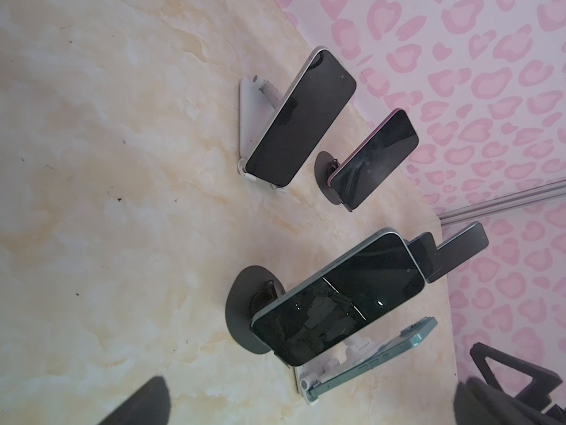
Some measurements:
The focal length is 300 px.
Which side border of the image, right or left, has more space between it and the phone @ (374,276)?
left
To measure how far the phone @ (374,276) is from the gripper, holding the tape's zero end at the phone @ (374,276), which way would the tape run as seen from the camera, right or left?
left
